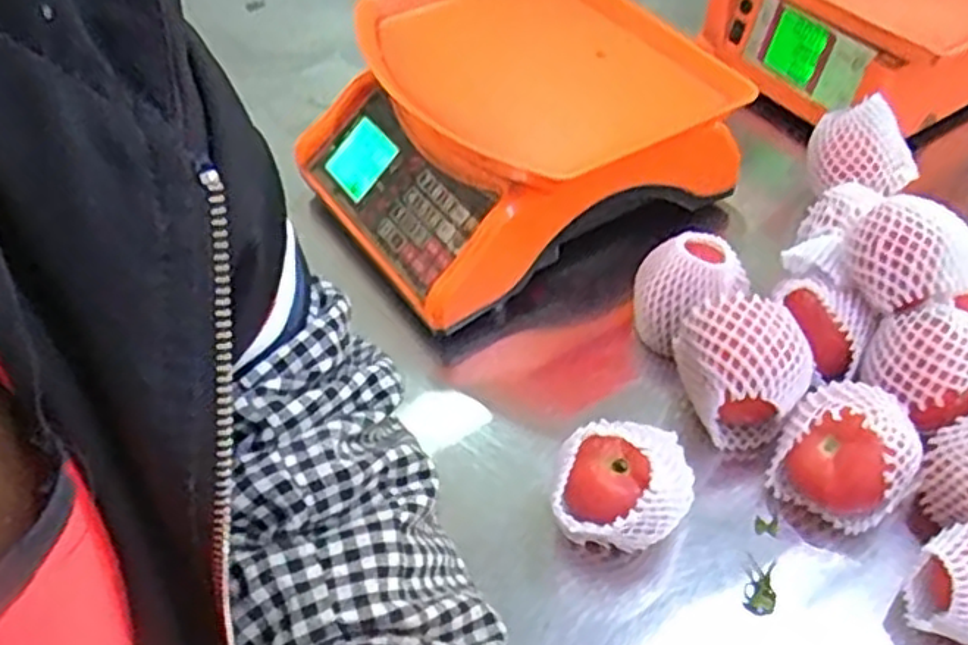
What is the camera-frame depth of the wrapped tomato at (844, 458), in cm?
53.4
